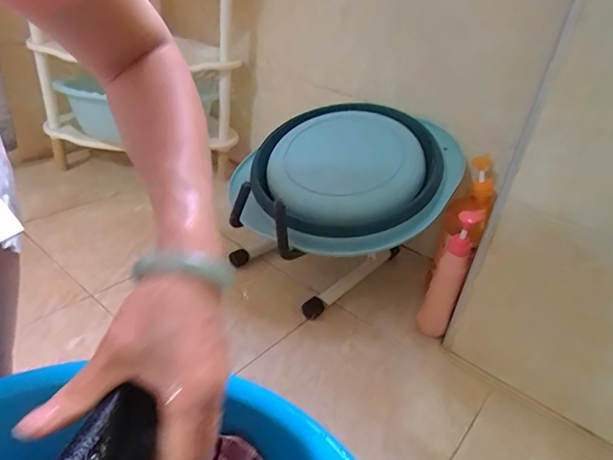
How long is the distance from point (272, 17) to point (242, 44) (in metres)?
0.120

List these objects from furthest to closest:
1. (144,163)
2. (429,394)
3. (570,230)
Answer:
(429,394)
(570,230)
(144,163)

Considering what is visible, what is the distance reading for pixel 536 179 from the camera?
77.2 cm

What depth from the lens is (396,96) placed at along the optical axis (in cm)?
89.5

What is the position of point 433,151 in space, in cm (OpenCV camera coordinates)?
(21.8, -13.6, 75.8)

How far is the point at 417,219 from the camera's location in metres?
0.694

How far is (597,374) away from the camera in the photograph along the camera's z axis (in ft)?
2.123

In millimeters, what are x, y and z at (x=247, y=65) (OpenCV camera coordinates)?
(-146, -409, 1096)

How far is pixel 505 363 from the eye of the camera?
0.735 metres

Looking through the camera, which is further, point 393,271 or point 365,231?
point 393,271

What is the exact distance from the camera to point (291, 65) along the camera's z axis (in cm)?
102.7

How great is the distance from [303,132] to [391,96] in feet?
0.715

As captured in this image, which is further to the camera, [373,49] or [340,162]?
[373,49]

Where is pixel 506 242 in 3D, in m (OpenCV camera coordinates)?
(0.294, 0.018, 0.646)

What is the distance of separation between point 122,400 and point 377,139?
0.649 m

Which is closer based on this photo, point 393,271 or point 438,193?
point 438,193

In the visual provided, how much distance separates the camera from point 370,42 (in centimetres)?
87.2

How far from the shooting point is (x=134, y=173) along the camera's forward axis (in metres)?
1.180

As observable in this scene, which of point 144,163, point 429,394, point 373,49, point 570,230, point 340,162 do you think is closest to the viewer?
point 144,163

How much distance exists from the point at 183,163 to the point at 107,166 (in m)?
0.999

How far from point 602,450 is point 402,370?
0.932ft

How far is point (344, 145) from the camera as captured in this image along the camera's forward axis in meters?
0.791

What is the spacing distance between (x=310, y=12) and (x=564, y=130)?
57.7 cm
